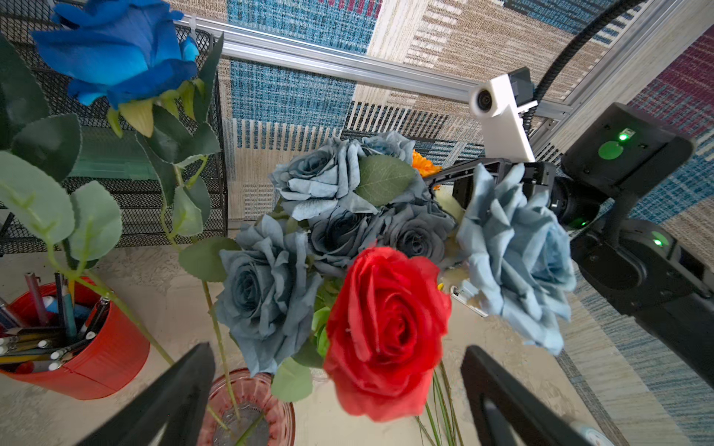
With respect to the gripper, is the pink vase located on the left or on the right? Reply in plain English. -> Left.
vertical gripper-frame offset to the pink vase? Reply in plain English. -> Should be 8.1 inches down.
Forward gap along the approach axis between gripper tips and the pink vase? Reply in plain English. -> 2.7 inches or so.
